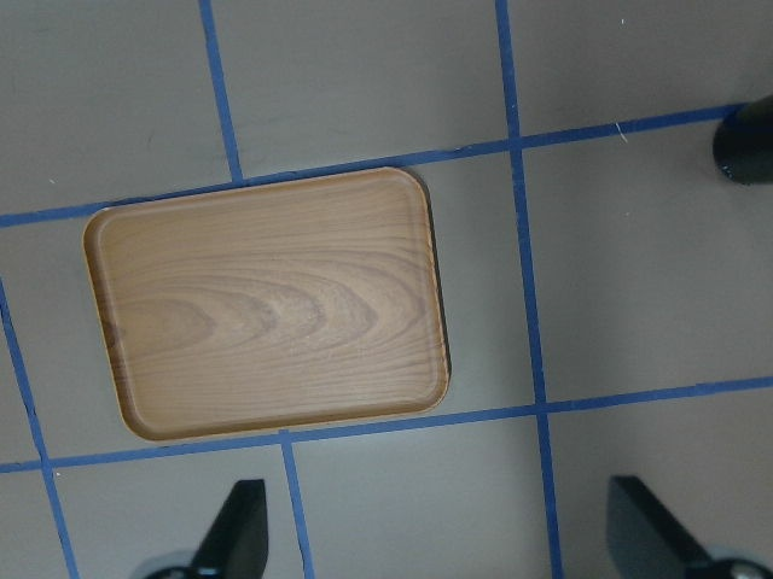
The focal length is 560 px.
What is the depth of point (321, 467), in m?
0.54
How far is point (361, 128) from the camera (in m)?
0.48
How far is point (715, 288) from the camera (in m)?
0.49
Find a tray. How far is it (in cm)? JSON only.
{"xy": [272, 306], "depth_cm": 51.0}
